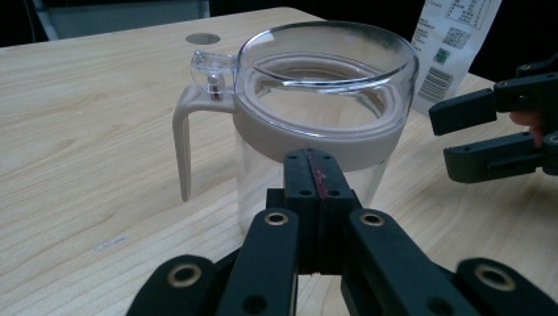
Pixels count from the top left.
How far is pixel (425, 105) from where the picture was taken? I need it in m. It's about 0.300 m away.
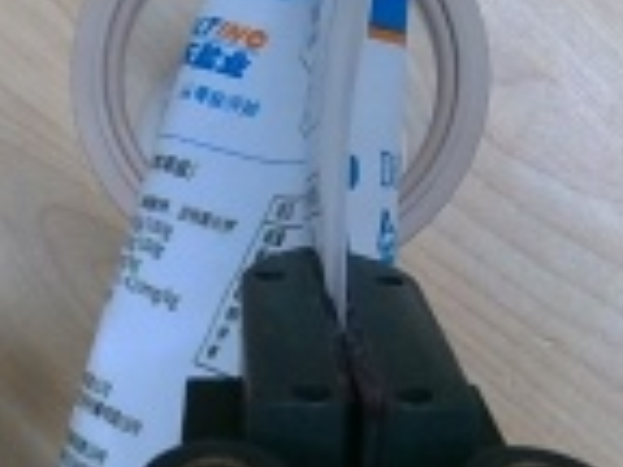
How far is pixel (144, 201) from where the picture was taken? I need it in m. It's about 0.154 m away.
